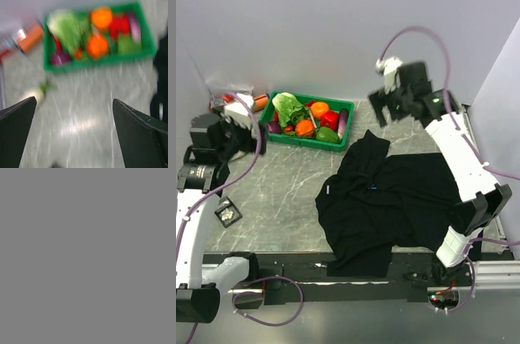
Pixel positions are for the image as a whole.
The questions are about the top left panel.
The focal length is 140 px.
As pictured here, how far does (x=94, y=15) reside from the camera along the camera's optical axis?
518mm

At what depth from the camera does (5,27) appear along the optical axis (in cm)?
54.1

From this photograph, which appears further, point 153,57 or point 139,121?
point 153,57

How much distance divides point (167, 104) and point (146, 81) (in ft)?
0.324

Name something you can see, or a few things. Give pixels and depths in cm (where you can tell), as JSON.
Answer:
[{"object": "white radish", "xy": [35, 94]}, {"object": "orange-and-red can", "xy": [31, 35], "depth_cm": 56.6}]

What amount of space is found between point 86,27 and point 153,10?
33.2 centimetres

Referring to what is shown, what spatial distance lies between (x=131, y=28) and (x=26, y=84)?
0.455m

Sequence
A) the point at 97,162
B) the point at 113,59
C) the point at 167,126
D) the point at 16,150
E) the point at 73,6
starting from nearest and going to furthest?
the point at 167,126 < the point at 16,150 < the point at 97,162 < the point at 113,59 < the point at 73,6

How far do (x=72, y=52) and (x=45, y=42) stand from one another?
0.133m

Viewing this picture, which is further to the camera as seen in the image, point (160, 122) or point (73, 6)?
point (73, 6)

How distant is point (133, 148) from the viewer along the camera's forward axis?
0.305ft

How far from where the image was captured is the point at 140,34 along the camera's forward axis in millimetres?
506

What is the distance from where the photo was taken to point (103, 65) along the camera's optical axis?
0.524 meters

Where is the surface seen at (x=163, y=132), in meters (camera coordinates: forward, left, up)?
(0.063, -0.036, -0.022)

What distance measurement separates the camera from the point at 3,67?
587 mm

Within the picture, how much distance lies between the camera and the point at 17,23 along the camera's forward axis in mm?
543

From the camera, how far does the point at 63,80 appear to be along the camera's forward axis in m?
0.524

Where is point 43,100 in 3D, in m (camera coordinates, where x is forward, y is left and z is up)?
(0.502, 0.150, -0.063)
